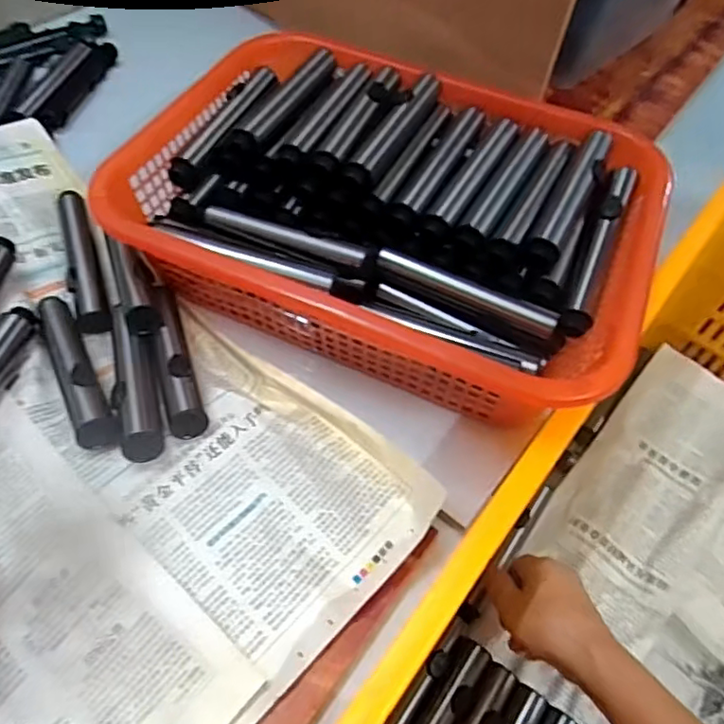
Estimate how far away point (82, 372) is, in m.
0.41
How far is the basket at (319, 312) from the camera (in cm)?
49.3
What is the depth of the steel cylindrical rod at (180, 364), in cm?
43.0
